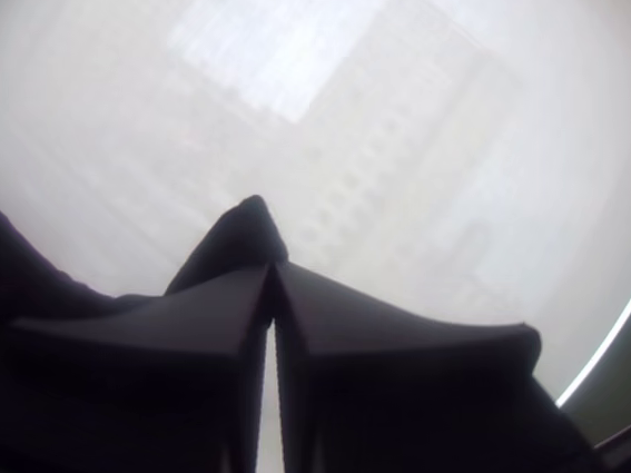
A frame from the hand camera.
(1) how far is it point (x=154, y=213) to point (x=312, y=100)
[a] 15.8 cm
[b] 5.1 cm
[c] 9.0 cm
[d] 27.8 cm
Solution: [d]
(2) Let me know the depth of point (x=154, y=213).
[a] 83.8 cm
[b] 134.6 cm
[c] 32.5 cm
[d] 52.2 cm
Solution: [d]
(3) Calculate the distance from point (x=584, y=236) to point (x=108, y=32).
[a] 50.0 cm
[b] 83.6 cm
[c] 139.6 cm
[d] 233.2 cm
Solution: [b]
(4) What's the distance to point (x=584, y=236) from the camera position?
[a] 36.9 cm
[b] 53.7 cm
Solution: [b]
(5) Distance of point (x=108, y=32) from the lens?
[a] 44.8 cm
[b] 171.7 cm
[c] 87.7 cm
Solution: [a]
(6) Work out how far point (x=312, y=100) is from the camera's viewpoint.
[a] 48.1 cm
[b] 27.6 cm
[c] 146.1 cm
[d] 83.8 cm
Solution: [a]
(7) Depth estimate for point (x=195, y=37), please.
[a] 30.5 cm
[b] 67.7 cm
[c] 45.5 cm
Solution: [c]
